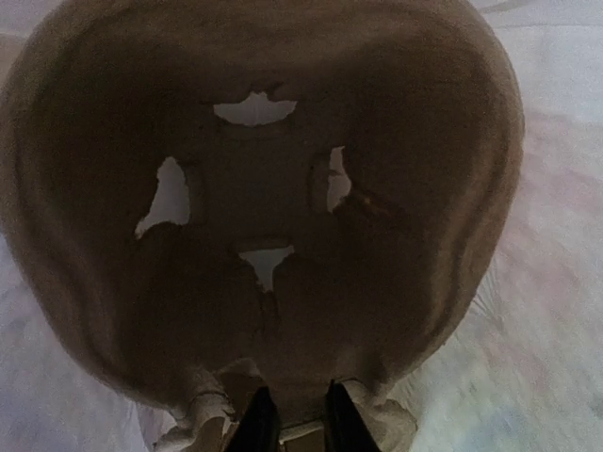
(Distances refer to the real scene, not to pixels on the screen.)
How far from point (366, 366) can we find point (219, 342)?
42 millimetres

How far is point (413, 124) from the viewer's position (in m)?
0.07

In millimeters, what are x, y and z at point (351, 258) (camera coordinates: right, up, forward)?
(17, -9, 93)

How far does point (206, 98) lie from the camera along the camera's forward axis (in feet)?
0.26

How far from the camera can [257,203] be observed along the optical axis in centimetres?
9.6

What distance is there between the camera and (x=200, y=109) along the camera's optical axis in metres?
0.08

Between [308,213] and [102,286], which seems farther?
[308,213]

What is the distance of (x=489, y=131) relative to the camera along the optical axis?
62 millimetres

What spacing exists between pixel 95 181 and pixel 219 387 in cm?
6.4

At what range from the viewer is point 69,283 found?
63 millimetres

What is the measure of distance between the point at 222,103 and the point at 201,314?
60 mm

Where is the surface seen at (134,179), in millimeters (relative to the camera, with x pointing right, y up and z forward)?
(-43, 13, 79)

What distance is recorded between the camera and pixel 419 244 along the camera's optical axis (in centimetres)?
7.5

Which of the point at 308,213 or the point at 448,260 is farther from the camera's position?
the point at 308,213

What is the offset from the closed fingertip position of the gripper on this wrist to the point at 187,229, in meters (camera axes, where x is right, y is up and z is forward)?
(-0.035, 0.053, 0.003)

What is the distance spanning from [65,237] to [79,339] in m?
0.03

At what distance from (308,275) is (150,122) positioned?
0.06 m

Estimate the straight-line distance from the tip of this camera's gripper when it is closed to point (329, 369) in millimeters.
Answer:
20

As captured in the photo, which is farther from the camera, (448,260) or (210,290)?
(210,290)

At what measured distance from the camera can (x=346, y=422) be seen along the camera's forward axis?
6.4 cm

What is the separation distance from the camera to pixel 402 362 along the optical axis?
0.08 metres

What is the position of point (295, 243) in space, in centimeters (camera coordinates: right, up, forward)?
(0.1, -0.5, 10.0)

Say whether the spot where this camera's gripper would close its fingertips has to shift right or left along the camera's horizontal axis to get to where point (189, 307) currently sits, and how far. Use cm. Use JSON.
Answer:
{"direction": "left", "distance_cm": 3.3}

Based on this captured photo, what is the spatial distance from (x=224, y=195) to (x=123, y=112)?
0.126ft
